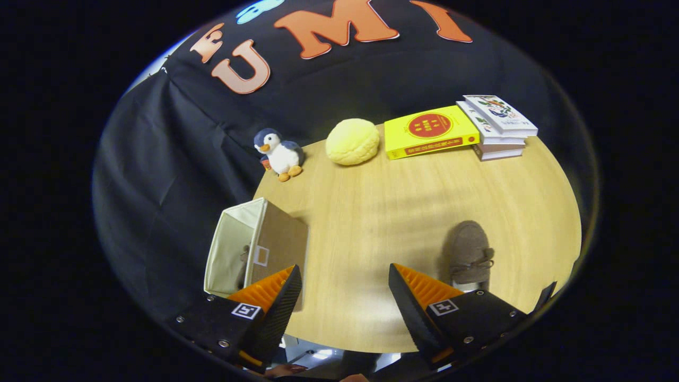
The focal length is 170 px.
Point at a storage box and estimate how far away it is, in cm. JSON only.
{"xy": [260, 240], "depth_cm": 28.4}
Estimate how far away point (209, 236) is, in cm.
70.8
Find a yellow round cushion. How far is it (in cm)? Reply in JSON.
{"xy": [352, 142], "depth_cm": 44.3}
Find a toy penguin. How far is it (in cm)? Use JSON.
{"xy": [284, 152], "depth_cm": 57.4}
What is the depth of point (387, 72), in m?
0.437
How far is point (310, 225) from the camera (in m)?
0.471
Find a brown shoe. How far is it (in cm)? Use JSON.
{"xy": [472, 253], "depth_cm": 21.0}
